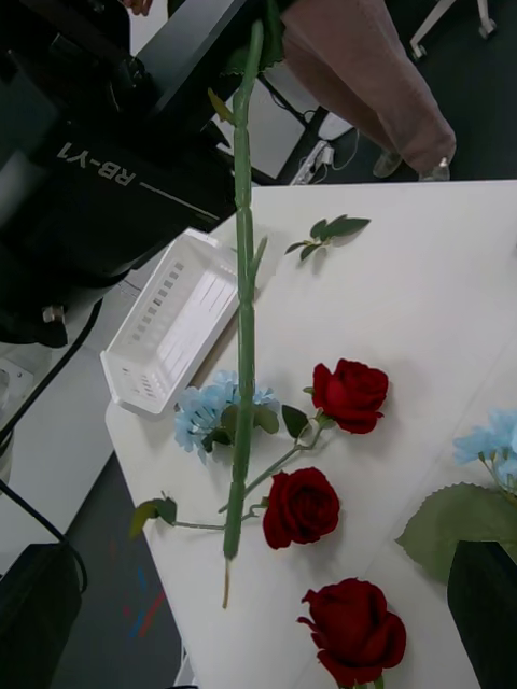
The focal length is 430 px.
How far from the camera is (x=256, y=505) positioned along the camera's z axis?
1.862ft

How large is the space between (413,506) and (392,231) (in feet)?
1.249

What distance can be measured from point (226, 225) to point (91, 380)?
71.98 inches

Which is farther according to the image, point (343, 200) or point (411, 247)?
point (343, 200)

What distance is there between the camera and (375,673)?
344 millimetres

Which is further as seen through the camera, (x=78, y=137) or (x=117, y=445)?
(x=117, y=445)

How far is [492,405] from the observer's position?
0.402 metres

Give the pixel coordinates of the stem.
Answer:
(242, 323)

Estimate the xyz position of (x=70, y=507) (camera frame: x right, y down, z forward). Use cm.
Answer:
(-124.3, 110.3, 286.4)

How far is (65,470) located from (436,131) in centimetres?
275.4

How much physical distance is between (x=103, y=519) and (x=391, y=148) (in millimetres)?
2547

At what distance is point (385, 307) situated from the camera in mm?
559

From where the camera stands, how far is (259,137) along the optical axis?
8.492 ft

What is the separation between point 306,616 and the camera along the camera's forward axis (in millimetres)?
453

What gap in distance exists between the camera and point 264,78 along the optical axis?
2438 millimetres

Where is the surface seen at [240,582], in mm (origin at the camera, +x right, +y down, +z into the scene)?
(-16, 305, 541)

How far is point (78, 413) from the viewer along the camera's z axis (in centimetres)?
262.3

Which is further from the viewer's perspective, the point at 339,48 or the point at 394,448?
the point at 339,48
